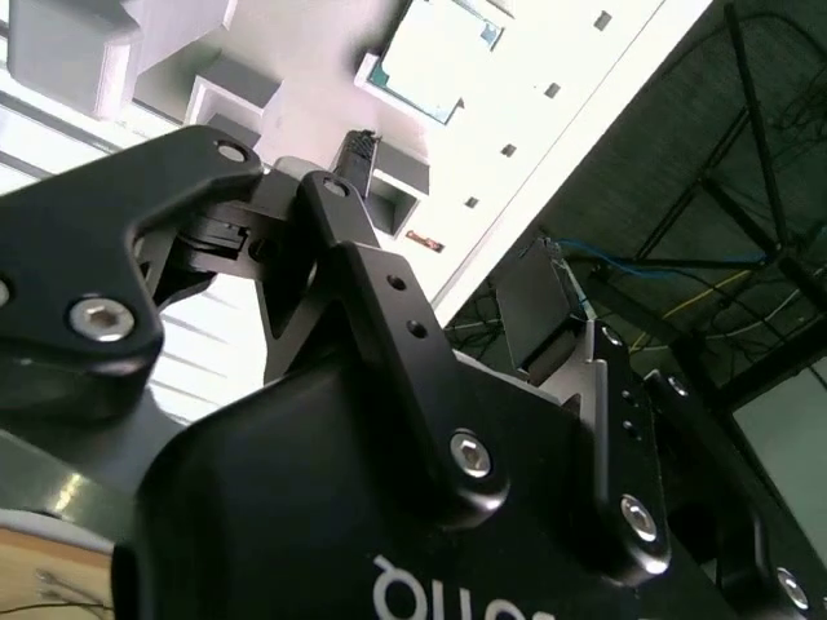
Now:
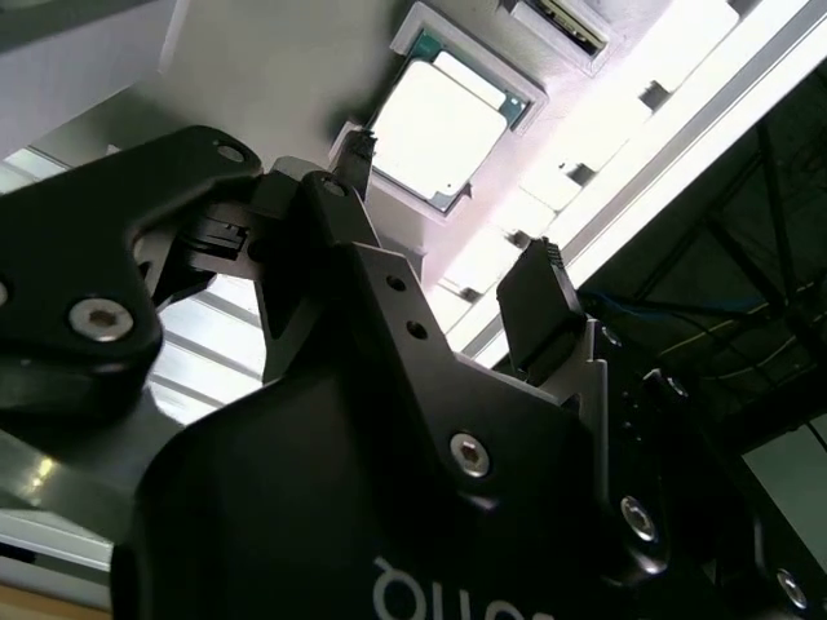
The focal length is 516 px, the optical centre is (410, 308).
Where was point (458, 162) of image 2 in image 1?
[452, 78]
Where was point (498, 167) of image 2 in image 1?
[484, 85]
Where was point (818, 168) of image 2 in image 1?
[808, 121]
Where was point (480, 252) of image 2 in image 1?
[475, 162]
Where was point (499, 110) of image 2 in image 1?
[481, 36]
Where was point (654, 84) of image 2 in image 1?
[603, 13]
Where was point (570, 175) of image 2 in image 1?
[545, 93]
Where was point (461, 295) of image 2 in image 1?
[463, 201]
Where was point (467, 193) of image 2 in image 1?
[460, 105]
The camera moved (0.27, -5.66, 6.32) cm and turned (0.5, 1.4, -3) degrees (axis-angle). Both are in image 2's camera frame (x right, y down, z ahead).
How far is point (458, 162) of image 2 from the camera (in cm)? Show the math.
In image 1: (452, 78)
Lens distortion: small
Corrected for the turn = (452, 78) rotated by (-0.5, -1.4, 3) degrees = (451, 86)
Shift in y = 86 - 162 = -76 px
Pixels from centre = 86 - 308 = -222 px
Depth = (focal length * move down - pixels from centre * move ahead) / shift = (516 * (-5.66) - (-222) * 6.32) / (-76) = (-2920.56 - (-1403.04)) / (-76) = -1517.52 / (-76) = 20.0 cm
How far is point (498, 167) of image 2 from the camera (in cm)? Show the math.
In image 1: (484, 85)
Lens distortion: small
Corrected for the turn = (484, 85) rotated by (-0.5, -1.4, 3) degrees = (482, 95)
Shift in y = 95 - 167 = -72 px
Pixels from centre = 95 - 308 = -213 px
Depth = (focal length * move down - pixels from centre * move ahead) / shift = (516 * (-5.66) - (-213) * 6.32) / (-72) = (-2920.56 - (-1346.16)) / (-72) = -1574.4 / (-72) = 21.9 cm
